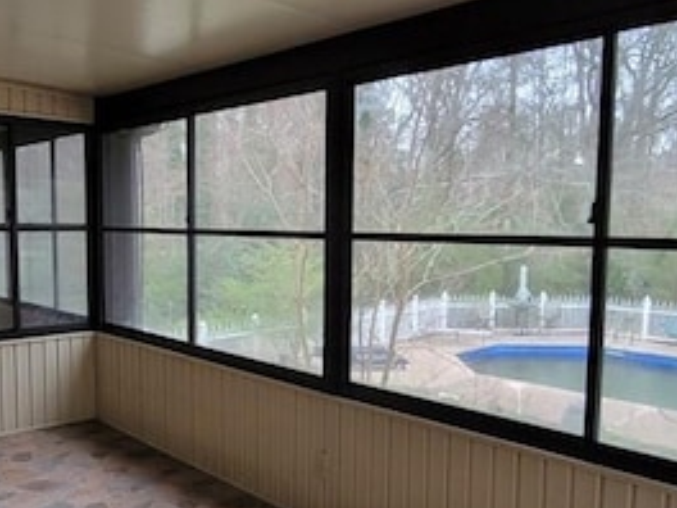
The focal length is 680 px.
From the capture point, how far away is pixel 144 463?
416 cm

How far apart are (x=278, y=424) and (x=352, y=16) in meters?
2.05

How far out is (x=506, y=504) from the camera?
2.65 m

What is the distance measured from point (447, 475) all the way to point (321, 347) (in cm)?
90

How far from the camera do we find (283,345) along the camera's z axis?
365 cm

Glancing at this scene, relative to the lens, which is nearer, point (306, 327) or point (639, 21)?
point (639, 21)

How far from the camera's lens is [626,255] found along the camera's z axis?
7.79 feet

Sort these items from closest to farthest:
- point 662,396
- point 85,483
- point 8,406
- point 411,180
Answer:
point 662,396 → point 411,180 → point 85,483 → point 8,406

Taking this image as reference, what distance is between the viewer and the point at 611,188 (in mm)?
2405

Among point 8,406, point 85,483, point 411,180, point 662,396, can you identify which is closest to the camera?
point 662,396

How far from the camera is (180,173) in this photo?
4.26 m

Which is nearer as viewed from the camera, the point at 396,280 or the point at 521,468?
the point at 521,468

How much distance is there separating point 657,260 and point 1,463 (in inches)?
150

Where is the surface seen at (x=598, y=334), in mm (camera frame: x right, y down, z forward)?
(895, 285, 2431)

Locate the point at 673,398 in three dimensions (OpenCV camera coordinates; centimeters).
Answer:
(109, 48, 230)

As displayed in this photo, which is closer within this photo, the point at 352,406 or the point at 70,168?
the point at 352,406

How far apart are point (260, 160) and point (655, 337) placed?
2208mm

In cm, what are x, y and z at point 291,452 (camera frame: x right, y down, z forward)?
(-26, 104, 352)

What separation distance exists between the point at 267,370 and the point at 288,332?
24 centimetres

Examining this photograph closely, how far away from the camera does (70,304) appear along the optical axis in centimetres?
499

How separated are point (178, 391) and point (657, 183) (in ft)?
10.0

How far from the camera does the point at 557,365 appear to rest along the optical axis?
8.46ft

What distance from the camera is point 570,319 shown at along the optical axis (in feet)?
8.26
